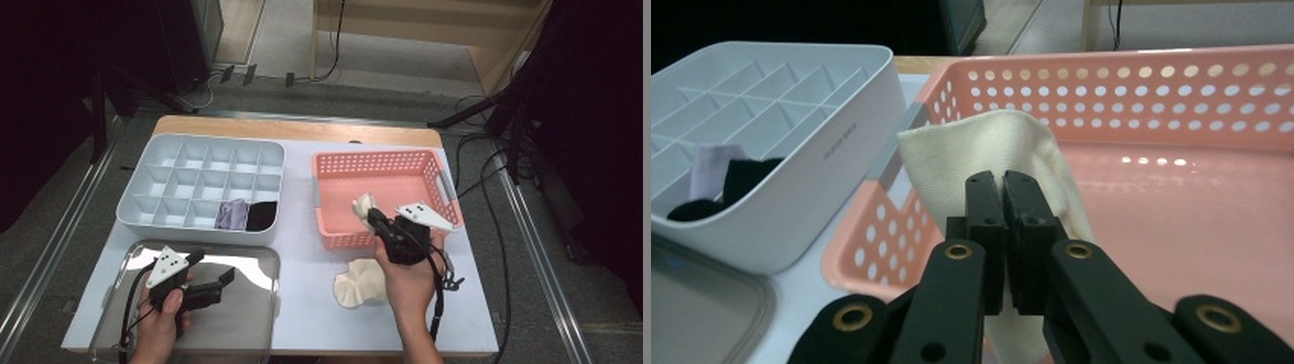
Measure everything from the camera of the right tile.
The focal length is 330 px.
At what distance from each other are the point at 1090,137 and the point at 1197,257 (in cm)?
12.9

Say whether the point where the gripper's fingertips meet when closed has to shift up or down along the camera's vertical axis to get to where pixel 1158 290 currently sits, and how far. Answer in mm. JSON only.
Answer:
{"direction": "down", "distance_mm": 61}

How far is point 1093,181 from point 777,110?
326mm

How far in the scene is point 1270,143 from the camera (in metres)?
0.256

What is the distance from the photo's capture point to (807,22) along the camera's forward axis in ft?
3.745

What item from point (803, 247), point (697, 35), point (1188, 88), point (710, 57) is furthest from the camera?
point (697, 35)

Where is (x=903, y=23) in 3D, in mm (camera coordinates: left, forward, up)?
(301, 1450, 699)

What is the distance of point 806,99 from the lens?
38.5 cm

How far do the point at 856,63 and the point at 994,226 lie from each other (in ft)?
1.165

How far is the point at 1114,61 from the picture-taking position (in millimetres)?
247

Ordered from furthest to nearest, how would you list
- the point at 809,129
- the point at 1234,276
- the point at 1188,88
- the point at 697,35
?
the point at 697,35 → the point at 809,129 → the point at 1188,88 → the point at 1234,276

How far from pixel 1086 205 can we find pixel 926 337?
0.742 ft

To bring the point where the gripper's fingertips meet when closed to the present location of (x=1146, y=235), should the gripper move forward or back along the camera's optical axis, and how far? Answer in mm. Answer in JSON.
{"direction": "forward", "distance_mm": 116}

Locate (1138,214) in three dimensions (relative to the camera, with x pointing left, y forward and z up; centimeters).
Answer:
(-12.2, 24.1, -2.4)

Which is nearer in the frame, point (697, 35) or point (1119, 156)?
point (1119, 156)

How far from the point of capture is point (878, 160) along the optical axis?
20.7cm

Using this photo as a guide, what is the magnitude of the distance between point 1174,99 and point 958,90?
0.574ft

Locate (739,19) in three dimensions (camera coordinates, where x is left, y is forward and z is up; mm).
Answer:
(676, 954, 475)

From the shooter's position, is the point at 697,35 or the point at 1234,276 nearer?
the point at 1234,276

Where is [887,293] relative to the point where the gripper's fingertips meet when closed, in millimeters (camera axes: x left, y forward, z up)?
(43, 22, -39)

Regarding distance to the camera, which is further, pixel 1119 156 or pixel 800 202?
pixel 1119 156

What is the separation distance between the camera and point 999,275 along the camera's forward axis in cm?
7.9

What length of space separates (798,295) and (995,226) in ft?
0.755

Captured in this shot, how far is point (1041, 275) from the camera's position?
3.10 inches

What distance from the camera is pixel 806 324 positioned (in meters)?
0.230

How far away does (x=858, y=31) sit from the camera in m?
1.314

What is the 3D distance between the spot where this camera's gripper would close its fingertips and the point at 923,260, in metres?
0.147
